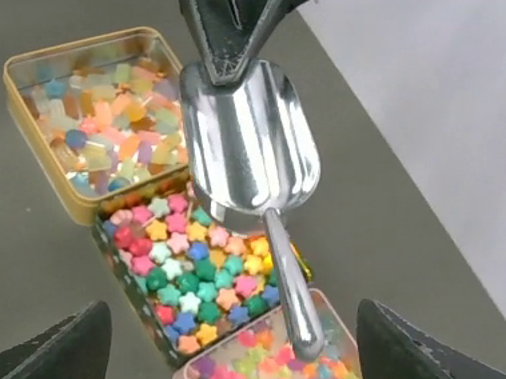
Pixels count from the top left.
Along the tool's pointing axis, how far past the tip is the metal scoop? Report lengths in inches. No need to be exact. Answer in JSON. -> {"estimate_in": 4}
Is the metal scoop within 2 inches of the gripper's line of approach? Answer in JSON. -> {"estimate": true}
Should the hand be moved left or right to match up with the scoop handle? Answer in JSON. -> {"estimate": "right"}
